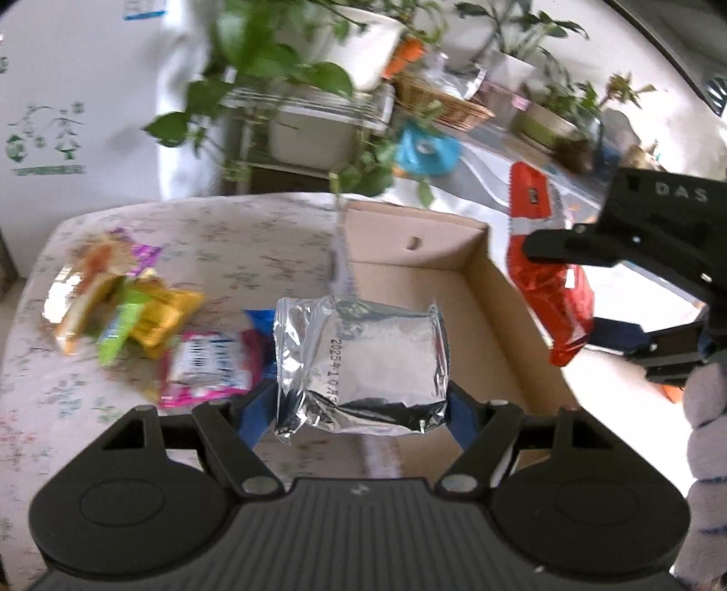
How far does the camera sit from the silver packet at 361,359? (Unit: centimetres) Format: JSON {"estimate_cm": 13}
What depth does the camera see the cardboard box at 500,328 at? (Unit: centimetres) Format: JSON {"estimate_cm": 37}
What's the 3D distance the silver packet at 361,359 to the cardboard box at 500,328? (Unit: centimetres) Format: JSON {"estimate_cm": 29}
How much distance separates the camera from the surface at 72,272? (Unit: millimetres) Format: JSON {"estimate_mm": 223}
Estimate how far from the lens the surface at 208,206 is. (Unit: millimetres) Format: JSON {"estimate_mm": 443}
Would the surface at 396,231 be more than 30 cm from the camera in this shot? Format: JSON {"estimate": true}
